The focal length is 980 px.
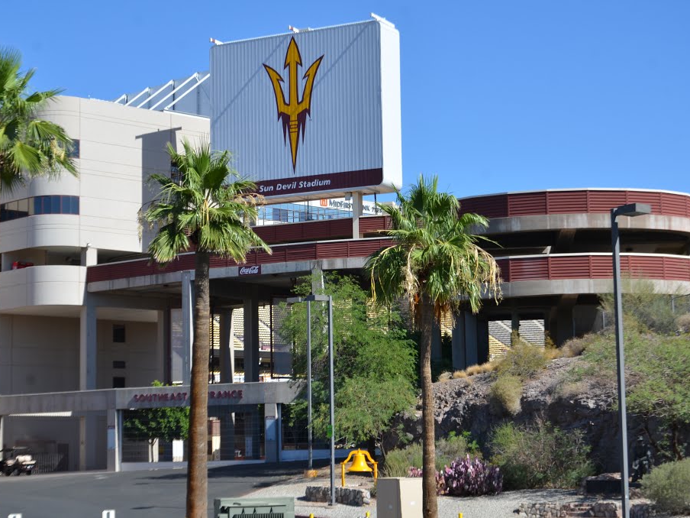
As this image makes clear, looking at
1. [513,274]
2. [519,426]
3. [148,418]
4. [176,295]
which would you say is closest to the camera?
[519,426]

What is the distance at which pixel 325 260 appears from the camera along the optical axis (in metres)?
54.4

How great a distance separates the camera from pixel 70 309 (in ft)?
222

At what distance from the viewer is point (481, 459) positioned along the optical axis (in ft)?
125

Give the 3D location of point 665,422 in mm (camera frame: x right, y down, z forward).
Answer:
(10104, 5130, 30814)

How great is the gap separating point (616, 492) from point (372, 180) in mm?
27013

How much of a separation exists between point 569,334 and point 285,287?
22.0 m

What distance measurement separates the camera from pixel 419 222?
90.8 feet

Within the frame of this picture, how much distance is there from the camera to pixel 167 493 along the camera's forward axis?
41960mm

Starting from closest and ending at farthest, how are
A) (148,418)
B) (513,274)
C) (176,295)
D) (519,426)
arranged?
(519,426)
(513,274)
(148,418)
(176,295)

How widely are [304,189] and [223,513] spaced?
37.1 meters

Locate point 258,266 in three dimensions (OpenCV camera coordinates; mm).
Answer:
(-5048, 422, 57308)

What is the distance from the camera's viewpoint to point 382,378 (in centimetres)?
4492

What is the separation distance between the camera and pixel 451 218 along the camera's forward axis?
27454mm

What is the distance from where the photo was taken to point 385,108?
54.5 m

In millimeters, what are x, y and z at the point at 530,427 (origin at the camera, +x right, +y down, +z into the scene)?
(7019, 6356, 37020)

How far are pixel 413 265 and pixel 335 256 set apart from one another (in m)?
28.0

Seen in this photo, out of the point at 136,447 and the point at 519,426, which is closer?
the point at 519,426

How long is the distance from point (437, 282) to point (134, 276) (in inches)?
1565

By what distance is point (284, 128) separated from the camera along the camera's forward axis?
5760 cm

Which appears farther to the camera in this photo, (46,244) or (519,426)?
(46,244)

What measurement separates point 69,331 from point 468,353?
115 feet

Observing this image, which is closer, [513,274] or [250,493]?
[250,493]
